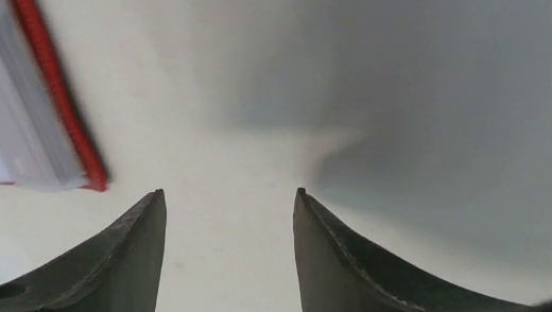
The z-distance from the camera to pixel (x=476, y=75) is 11.2 centimeters.
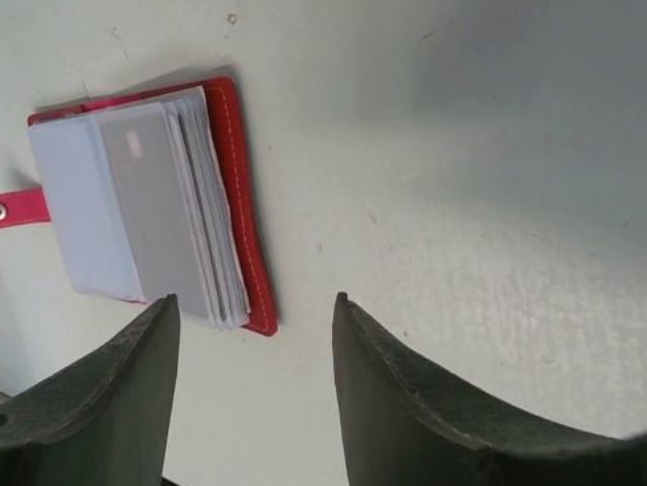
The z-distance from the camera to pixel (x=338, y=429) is 23.7 centimeters.
